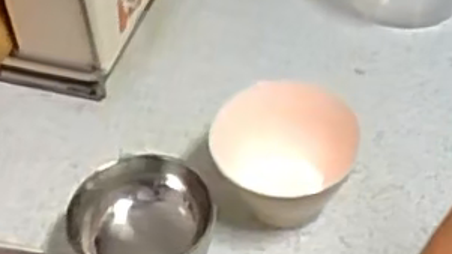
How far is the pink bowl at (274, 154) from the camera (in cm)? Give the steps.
Edge pixels: (207, 146), (358, 146)
True span ≈ 12.4 cm
Span in the image = 358 - 207 = 151 px
Focal length ≈ 840 px
Distance from the camera = focal length · true span / span in the image = 840 · 12.4 / 151 = 69.0 cm
